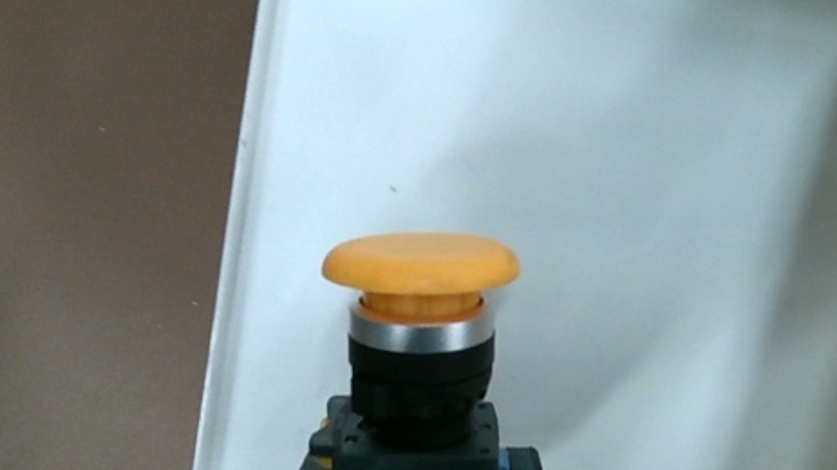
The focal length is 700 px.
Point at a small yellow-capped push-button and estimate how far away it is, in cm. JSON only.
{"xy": [413, 277], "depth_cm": 13.1}
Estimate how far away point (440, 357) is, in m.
0.131
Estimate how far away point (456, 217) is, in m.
0.183
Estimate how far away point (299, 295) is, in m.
0.184
